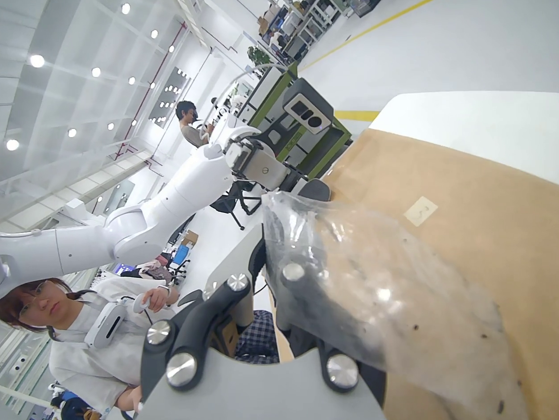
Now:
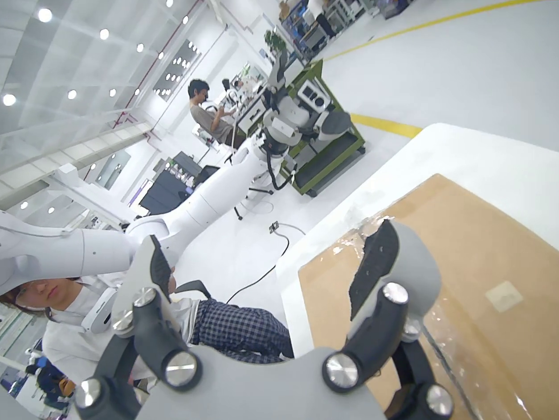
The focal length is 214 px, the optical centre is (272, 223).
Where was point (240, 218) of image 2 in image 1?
[242, 228]
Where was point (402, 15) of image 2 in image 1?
[375, 11]
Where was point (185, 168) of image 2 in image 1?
hidden
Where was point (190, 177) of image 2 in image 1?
hidden
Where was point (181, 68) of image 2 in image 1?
[173, 94]
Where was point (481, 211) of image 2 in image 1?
[406, 145]
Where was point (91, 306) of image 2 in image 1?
[92, 322]
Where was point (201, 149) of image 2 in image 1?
hidden
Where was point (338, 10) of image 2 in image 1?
[314, 16]
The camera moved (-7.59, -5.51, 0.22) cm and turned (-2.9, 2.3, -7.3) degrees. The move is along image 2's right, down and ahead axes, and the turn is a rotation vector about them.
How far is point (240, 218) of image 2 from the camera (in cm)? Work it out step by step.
Same point in image 1: (242, 228)
Lens distortion: small
With the camera's turn undone = (242, 228) rotated by (2.9, -2.3, 7.3) degrees = (233, 213)
Shift in x = 233 − 240 = -7 px, too small to triangulate
Depth by eye ≈ 265.9 cm
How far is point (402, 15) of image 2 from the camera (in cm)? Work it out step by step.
Same point in image 1: (375, 11)
Lens distortion: too large to triangulate
Depth by eye ≈ 281.5 cm
